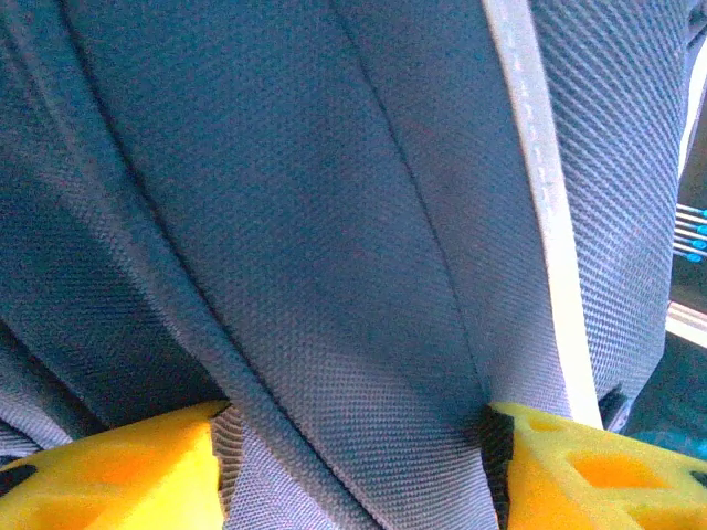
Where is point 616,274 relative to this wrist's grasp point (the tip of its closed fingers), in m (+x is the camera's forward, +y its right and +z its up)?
(0.004, 0.059, 0.032)

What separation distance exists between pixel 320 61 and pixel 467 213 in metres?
0.036

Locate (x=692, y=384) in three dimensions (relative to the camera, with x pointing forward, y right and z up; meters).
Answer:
(0.749, 0.596, -0.212)

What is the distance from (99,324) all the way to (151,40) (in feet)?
0.164

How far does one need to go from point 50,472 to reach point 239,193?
49mm

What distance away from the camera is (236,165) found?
6.3 centimetres

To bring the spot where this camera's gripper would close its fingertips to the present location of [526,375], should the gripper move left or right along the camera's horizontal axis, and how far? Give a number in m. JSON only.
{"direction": "right", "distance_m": 0.036}

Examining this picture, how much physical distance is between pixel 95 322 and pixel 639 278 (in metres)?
0.118

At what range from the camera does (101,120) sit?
0.061m

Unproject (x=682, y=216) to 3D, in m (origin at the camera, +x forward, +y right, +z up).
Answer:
(0.635, 0.491, 0.071)

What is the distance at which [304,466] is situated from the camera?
7.4 centimetres

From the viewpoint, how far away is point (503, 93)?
0.244 feet

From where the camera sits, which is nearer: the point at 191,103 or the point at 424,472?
the point at 191,103

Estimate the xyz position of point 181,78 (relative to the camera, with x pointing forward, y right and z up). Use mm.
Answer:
(61, -25, 27)

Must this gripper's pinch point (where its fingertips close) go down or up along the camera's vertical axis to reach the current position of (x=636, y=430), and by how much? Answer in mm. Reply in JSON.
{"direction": "down", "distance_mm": 258}

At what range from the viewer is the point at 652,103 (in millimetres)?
85

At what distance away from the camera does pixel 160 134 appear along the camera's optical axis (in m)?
0.061

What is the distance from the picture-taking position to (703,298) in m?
0.737

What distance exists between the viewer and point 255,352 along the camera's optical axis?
0.227 feet

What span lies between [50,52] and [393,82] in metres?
0.050

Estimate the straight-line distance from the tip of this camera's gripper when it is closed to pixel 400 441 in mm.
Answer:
15

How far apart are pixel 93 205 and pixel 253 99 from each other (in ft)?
0.102

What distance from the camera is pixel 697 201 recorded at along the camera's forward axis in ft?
1.961
